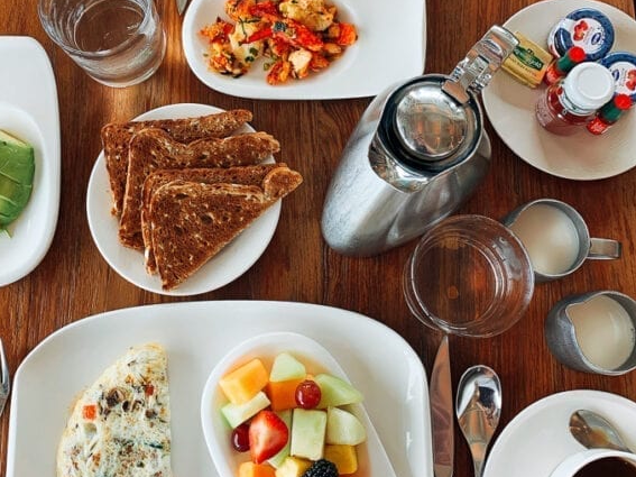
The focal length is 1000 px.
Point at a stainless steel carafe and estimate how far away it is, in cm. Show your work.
Position in the image: (414, 155)
Edges: (338, 249), (508, 31)
Apparent span = sqrt((508 - 338)^2 + (249 - 31)^2) = 276 px
Actual span ≈ 18.5 cm
Depth = focal length * actual span / apparent span = 1000 * 18.5 / 276 = 67.0 cm
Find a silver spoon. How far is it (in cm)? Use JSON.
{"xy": [479, 437], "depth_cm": 75.3}
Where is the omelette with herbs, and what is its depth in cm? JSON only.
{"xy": [120, 470], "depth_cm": 75.3}
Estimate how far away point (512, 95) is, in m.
0.816
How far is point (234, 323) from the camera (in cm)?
76.5
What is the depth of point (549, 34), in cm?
82.9
